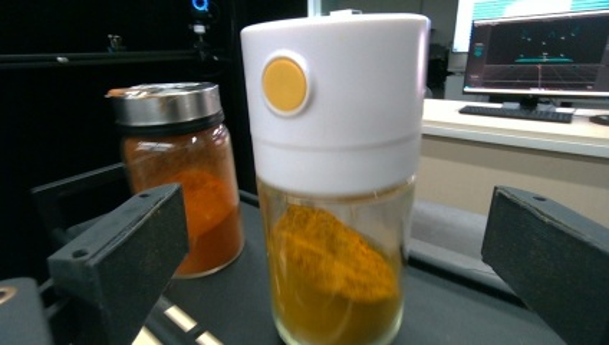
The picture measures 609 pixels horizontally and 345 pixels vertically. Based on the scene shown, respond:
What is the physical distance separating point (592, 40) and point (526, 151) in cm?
61.6

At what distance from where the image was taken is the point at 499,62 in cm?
159.5

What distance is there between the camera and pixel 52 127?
1.014m

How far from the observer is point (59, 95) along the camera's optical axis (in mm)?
1013

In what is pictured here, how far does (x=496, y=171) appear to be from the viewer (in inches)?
53.34

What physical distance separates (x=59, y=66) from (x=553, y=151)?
5.842 feet

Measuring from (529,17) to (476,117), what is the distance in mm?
539

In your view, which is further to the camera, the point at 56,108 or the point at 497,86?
the point at 497,86

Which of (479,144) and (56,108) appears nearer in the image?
(56,108)

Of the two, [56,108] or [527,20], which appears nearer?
[56,108]

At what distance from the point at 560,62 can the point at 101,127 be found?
1.990 metres

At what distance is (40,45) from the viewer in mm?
957

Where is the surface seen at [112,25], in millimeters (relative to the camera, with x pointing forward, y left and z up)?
(1093, 674, 520)

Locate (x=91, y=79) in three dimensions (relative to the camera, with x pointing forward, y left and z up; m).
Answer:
(1.076, 0.738, 0.322)

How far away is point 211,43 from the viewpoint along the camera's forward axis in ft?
4.352

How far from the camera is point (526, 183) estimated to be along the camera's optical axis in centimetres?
129.0

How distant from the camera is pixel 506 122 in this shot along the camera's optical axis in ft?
4.507
